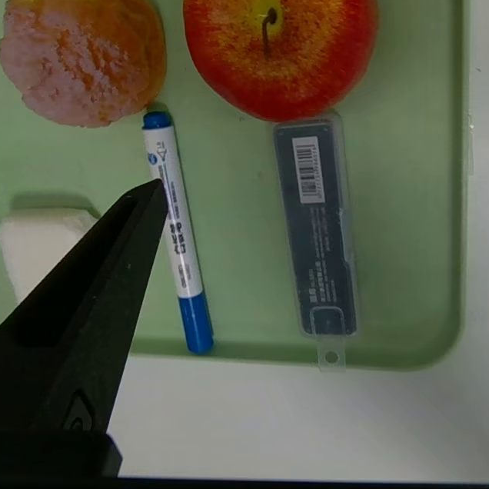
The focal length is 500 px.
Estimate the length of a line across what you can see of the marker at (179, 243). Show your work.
Physical size ≈ 14.7 cm
Edges: (154, 111), (200, 354)
Apparent size = √((200 − 154)² + (354 − 111)²) = 247 px
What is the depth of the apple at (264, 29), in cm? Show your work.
Physical size ≈ 7.3 cm
Edges: (185, 29), (377, 29)
Apparent size = 377 − 185 = 192 px
Depth = focal length × physical size / apparent size = 500 × 7.3 / 192 = 19.0 cm
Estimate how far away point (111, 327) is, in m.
0.093
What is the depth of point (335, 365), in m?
0.300
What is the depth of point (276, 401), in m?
0.328
